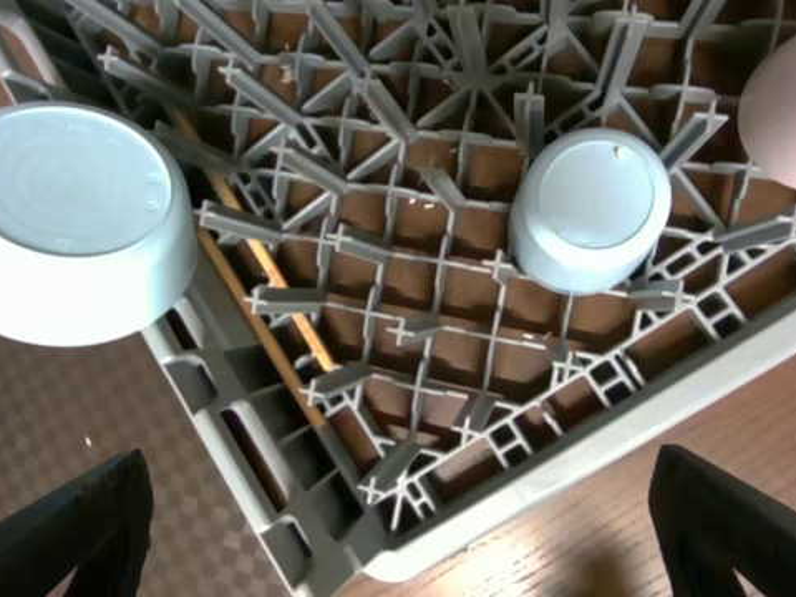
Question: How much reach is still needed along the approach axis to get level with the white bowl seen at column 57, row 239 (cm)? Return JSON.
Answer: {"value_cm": 13.9}

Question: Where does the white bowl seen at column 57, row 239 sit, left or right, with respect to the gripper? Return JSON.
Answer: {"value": "left"}

